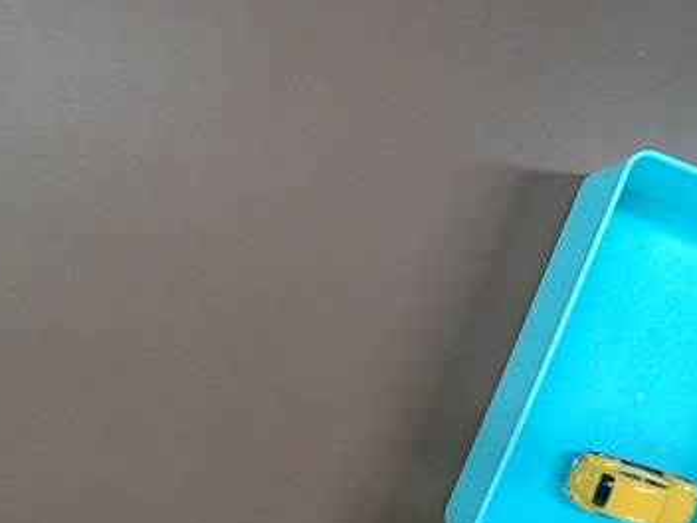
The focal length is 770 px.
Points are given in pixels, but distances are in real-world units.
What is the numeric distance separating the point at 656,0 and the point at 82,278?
48.7cm

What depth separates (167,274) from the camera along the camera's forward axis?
593mm

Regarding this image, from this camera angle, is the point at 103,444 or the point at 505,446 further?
the point at 103,444

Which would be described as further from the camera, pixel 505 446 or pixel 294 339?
pixel 294 339

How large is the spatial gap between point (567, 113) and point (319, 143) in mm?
191

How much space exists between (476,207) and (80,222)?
30.6cm

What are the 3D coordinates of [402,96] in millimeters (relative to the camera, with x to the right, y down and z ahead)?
(41, -125, 593)

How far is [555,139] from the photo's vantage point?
0.602m

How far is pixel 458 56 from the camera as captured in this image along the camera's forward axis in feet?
1.948

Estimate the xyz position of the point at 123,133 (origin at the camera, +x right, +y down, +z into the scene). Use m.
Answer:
(-0.171, -0.097, 0.585)

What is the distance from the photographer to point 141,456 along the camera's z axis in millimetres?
601

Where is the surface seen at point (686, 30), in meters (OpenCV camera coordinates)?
(0.256, -0.174, 0.601)

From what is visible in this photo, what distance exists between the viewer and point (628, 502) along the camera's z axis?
58.8 centimetres

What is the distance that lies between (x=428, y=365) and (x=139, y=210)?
25.6cm

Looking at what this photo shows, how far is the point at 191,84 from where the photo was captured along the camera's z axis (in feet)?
1.919

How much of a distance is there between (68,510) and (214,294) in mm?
215

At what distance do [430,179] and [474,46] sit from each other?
10.4cm

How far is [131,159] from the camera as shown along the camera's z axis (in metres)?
0.586

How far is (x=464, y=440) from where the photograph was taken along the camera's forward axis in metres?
0.615

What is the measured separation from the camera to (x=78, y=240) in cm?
58.8
